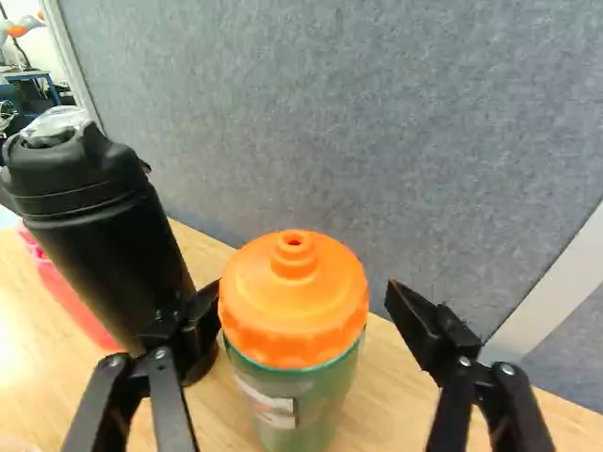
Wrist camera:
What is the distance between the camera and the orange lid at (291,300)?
Roughly 3.5 in from the viewpoint.
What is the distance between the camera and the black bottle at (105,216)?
Roughly 5.1 in from the viewpoint.
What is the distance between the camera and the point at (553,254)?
Roughly 8.0 in from the viewpoint.
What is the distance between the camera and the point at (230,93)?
Roughly 11.7 in from the viewpoint.
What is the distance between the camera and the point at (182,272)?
Roughly 7.6 in from the viewpoint.
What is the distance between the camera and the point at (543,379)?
Roughly 10.6 in from the viewpoint.
